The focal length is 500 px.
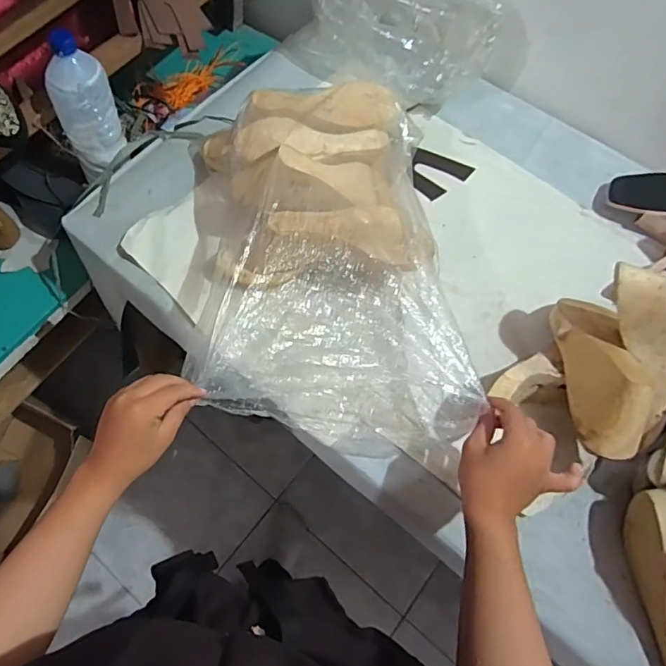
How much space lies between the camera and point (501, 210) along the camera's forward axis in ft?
2.648

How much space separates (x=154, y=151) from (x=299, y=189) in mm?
320

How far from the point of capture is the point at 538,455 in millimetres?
515

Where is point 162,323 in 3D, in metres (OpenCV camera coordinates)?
(-0.246, -0.014, 0.668)

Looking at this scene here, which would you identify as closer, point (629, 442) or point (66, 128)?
point (629, 442)

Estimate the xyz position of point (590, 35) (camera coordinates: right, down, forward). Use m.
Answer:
(0.368, -0.442, 0.813)

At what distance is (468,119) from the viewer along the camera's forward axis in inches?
34.17

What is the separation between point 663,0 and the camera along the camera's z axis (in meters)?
0.762

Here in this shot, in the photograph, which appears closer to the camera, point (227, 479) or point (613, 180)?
point (613, 180)

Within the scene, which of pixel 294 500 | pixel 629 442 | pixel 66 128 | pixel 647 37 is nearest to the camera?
pixel 629 442

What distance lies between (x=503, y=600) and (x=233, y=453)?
3.287 feet

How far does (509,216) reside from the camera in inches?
31.75

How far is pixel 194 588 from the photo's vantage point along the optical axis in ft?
1.521

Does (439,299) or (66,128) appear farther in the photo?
(66,128)

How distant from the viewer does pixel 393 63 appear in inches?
32.34

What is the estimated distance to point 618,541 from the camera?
0.648 m

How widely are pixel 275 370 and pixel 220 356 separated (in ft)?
0.197

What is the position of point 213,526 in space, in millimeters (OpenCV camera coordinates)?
(-329, 516, 1283)

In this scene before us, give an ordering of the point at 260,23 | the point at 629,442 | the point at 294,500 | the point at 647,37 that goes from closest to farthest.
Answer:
the point at 629,442 → the point at 647,37 → the point at 260,23 → the point at 294,500

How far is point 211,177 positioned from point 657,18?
660 millimetres

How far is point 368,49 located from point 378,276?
0.466 metres

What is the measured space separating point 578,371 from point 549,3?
1.848 ft

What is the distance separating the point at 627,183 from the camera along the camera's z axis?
0.836 meters
